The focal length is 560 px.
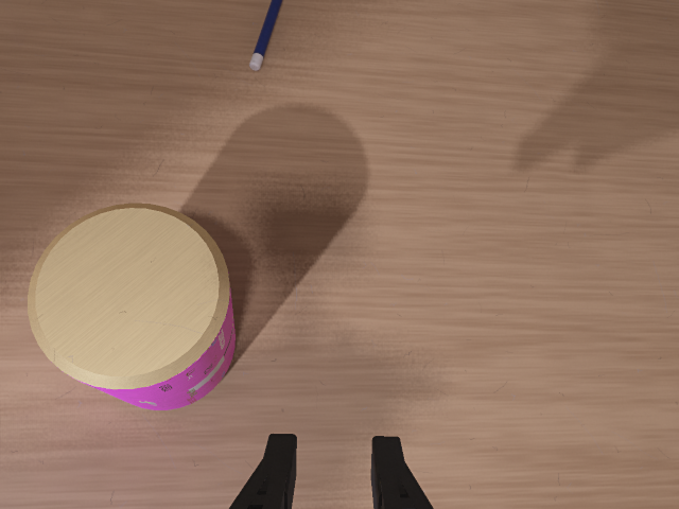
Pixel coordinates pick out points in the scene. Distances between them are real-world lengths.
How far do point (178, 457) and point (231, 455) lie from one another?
0.090 ft

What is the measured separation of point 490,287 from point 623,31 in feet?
0.838

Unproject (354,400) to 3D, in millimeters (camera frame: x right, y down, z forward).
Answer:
(9, 83, 319)

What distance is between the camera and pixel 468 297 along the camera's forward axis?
351 mm

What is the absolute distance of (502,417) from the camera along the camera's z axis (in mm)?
329

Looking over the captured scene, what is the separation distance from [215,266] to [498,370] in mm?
197

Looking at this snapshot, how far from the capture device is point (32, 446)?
0.287 m

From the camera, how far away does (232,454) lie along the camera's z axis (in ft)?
0.985

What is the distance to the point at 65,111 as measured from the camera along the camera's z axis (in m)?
0.352

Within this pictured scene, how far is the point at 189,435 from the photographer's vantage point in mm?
300

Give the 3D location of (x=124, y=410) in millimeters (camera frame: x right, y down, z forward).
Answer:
(-114, 83, 299)

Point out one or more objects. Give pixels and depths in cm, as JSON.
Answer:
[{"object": "can", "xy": [136, 305], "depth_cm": 21.0}, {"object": "pen", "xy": [265, 34], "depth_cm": 38.5}]

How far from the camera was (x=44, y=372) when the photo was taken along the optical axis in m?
0.299

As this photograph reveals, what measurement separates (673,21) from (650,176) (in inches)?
6.06

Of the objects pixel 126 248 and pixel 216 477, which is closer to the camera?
pixel 126 248

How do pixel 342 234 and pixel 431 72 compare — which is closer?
pixel 342 234

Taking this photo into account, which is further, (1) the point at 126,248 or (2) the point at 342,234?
(2) the point at 342,234

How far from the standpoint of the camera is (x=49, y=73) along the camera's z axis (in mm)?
359
